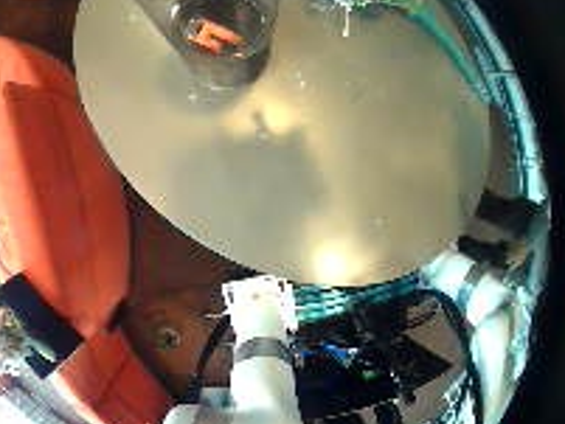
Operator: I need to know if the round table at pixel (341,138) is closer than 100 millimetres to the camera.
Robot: No
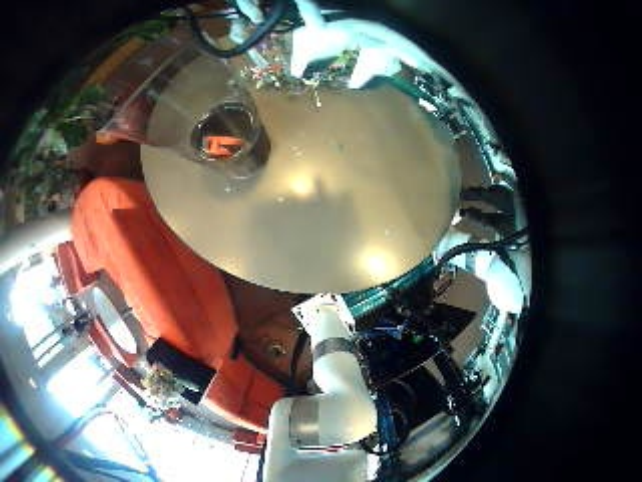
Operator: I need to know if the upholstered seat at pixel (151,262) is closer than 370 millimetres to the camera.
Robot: No
